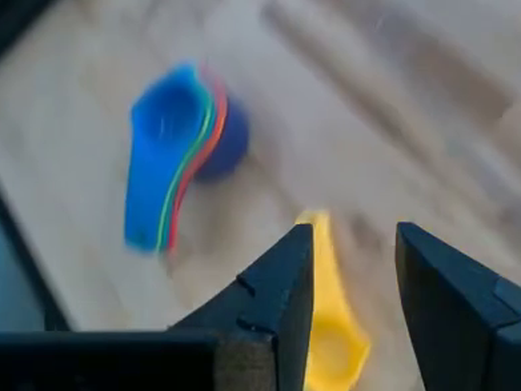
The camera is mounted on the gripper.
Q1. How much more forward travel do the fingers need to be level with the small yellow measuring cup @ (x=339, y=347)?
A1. 5.6 inches ahead.

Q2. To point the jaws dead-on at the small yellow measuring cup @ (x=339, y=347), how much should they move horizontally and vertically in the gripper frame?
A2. Move the gripper 0.1 inches right and 6.7 inches down.

